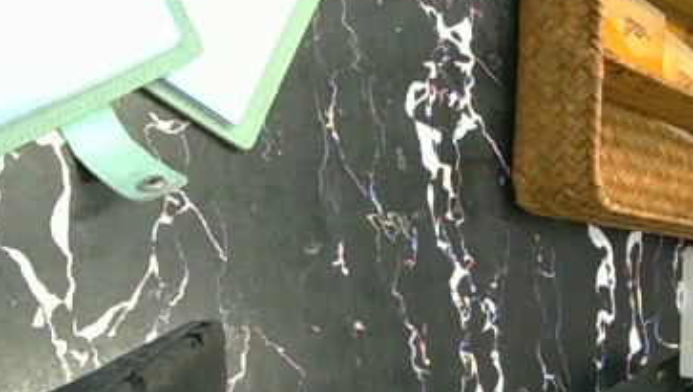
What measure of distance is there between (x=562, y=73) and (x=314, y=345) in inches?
8.11

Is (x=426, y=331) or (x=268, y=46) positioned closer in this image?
(x=268, y=46)

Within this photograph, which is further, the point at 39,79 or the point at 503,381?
the point at 503,381

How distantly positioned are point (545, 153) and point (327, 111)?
0.439ft

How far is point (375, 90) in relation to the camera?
0.428m

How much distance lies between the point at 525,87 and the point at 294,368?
8.36 inches

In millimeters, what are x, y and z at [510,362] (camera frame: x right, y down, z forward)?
(99, 99, 482)

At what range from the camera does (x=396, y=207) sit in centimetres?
43.3

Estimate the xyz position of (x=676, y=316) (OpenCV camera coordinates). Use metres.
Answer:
(0.255, 0.092, 0.603)

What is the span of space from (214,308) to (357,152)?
4.23 inches

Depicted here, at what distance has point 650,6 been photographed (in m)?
0.581

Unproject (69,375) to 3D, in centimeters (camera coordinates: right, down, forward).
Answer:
(-10.3, 6.8, 32.9)

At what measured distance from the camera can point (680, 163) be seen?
1.995 feet

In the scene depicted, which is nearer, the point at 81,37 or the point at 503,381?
the point at 81,37

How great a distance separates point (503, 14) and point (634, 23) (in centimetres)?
13.6

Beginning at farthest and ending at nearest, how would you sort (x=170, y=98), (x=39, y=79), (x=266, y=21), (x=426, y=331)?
1. (x=426, y=331)
2. (x=266, y=21)
3. (x=170, y=98)
4. (x=39, y=79)

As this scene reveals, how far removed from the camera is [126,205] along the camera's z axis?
0.346 m

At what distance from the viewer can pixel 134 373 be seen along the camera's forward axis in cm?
11.7

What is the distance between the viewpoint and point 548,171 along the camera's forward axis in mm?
460

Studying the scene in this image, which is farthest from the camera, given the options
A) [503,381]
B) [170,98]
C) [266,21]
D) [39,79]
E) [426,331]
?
[503,381]

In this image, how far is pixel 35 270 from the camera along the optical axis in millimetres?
324

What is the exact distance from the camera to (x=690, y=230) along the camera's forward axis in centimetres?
54.0

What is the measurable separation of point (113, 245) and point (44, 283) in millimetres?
29
